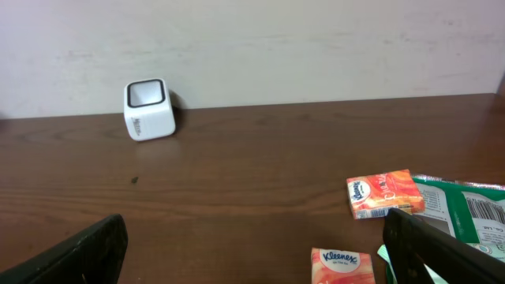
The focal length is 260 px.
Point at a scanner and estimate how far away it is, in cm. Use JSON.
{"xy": [148, 110], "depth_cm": 48.0}
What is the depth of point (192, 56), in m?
0.56
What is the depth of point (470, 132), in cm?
45.7
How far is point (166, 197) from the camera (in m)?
0.36
